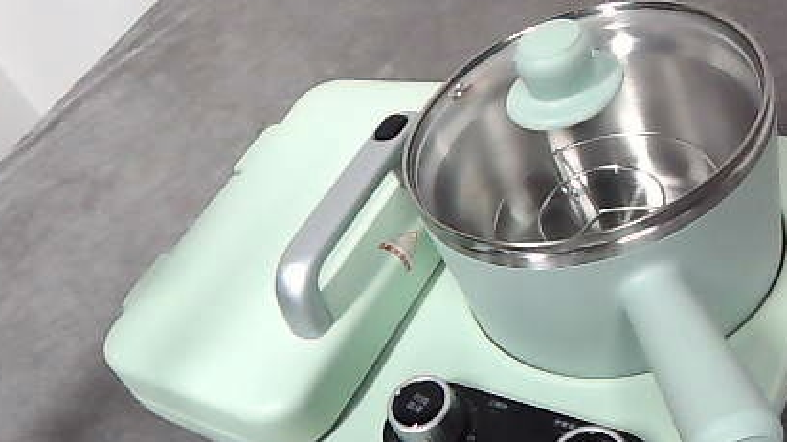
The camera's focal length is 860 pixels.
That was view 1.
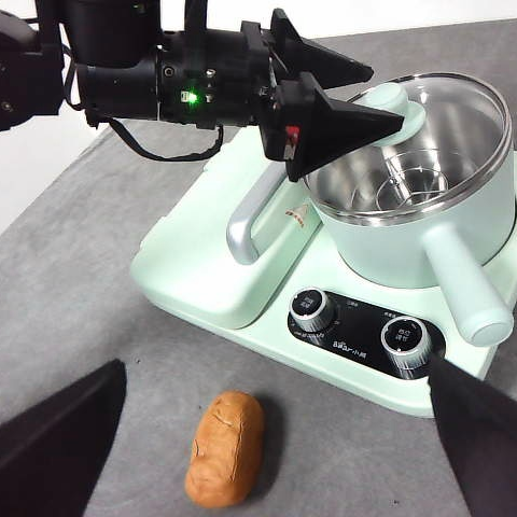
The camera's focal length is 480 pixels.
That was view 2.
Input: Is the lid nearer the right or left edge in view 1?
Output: right
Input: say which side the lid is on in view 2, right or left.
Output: right
